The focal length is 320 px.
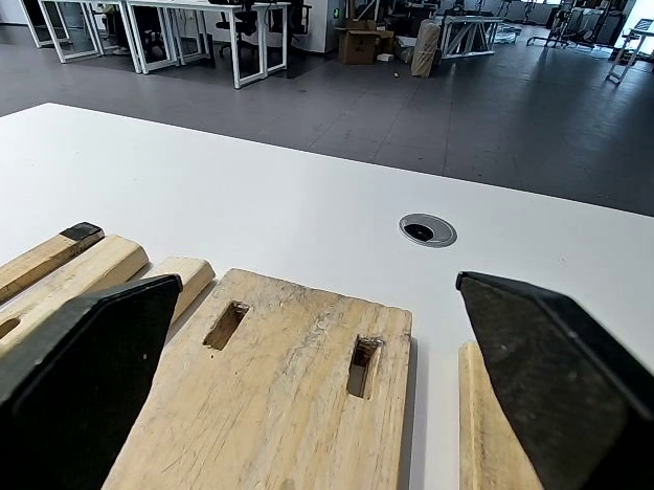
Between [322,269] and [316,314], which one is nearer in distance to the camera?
[316,314]

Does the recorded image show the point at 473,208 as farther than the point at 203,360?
Yes

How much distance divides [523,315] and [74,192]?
0.437 meters

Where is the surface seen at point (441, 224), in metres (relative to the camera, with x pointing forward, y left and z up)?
(0.343, -0.122, 0.021)

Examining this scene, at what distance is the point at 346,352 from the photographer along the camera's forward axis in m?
0.183

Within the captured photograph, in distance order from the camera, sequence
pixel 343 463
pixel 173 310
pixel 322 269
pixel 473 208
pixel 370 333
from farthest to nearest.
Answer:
pixel 473 208
pixel 322 269
pixel 370 333
pixel 343 463
pixel 173 310

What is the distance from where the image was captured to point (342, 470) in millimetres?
135

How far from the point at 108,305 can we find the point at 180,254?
0.236m

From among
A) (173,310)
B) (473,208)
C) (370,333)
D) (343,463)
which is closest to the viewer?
(173,310)

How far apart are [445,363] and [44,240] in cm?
35.9

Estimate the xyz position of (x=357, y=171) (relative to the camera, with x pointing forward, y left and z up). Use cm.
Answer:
(43.2, -4.0, 9.8)

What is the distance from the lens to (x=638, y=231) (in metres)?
0.356

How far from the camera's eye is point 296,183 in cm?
39.7

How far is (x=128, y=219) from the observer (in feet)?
1.053

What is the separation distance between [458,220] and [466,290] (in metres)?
0.285

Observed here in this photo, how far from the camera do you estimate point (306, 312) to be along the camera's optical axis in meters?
0.206

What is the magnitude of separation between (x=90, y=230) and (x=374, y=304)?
0.854 ft

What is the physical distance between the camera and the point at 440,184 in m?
0.415

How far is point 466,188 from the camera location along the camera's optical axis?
41.1 centimetres

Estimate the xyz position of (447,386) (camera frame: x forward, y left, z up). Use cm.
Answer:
(19.9, -7.6, -9.0)

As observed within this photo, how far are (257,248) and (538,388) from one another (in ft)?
0.848

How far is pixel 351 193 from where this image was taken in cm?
38.5

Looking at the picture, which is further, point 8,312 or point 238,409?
point 8,312
